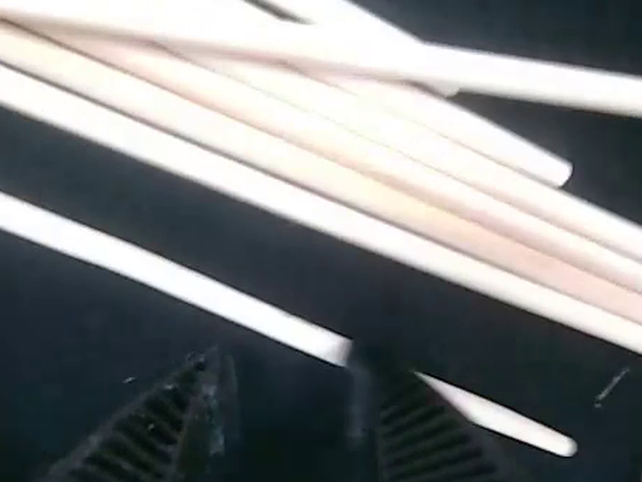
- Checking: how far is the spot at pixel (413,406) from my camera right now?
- 10.9 centimetres
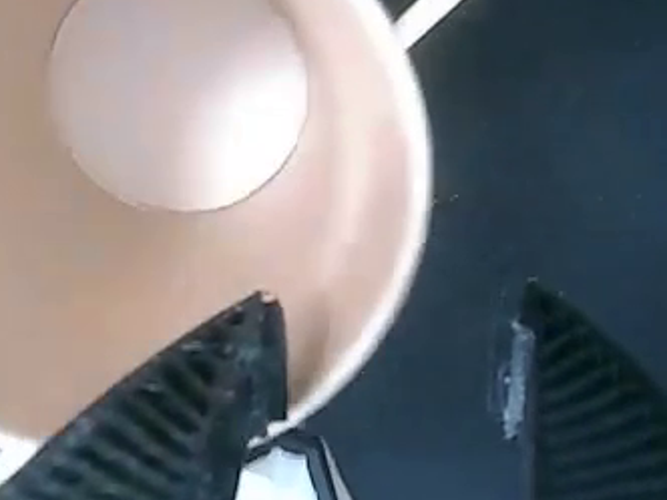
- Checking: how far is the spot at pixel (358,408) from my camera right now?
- 25.1 centimetres
